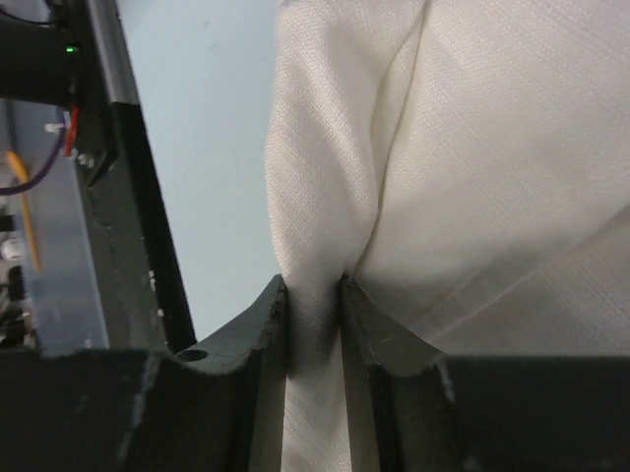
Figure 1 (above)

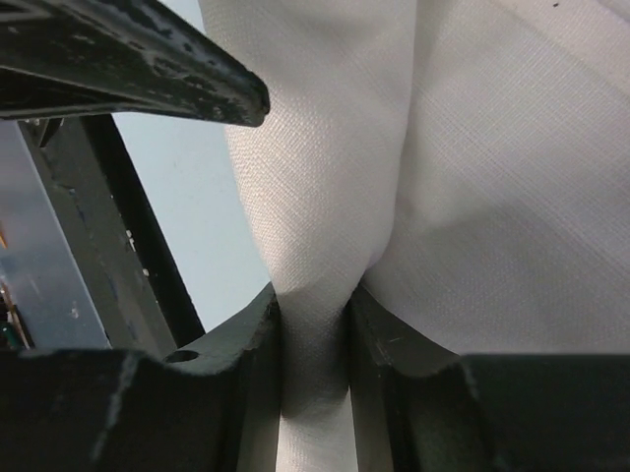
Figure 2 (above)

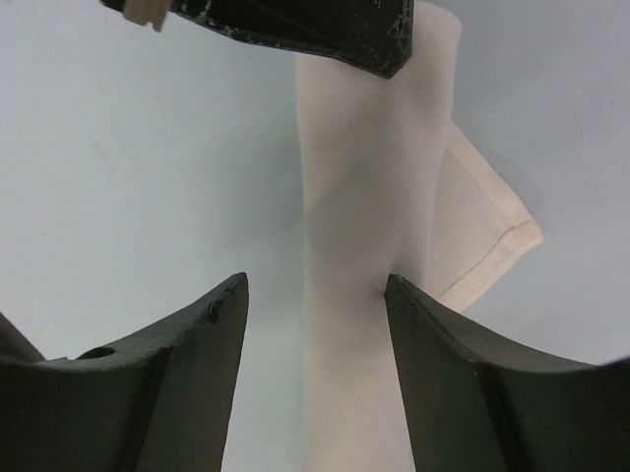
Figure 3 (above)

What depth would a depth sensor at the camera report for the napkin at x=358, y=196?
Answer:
The napkin at x=358, y=196 sits about 16.8 centimetres away.
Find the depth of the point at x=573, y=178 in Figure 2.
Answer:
The point at x=573, y=178 in Figure 2 sits about 9.6 centimetres away.
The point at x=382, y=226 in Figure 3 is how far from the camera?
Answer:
Approximately 17.1 centimetres.
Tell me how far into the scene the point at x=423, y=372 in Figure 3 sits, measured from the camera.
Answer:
It's 9.8 centimetres away.
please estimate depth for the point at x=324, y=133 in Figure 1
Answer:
The camera is 12.5 centimetres from the point at x=324, y=133 in Figure 1.
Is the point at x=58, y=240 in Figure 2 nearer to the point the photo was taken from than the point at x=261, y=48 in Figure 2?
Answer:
No
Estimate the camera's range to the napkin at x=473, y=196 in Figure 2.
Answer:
Maybe 11.3 centimetres.
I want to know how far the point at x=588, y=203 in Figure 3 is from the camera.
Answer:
About 19.1 centimetres.
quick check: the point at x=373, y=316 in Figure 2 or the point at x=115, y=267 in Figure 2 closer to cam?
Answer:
The point at x=373, y=316 in Figure 2 is nearer the lens.
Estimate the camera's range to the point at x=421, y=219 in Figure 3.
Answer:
I'd say 17.5 centimetres.
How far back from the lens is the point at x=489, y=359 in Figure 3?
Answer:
I'd say 7.0 centimetres.
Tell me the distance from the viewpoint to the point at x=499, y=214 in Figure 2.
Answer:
It's roughly 11.0 centimetres from the lens.
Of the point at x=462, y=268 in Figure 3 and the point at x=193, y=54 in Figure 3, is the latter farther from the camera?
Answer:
No
